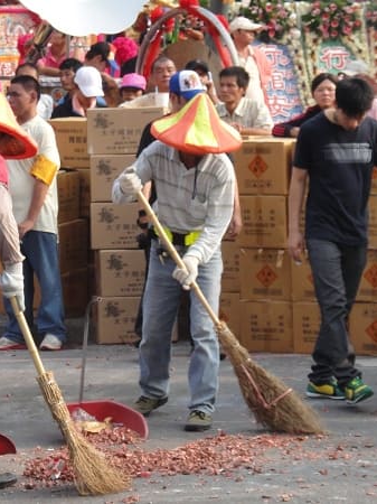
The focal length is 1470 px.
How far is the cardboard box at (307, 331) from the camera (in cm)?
1060.2
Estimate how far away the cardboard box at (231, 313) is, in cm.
1089.1
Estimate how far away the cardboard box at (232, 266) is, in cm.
1089.8
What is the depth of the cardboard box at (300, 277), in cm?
1055.5
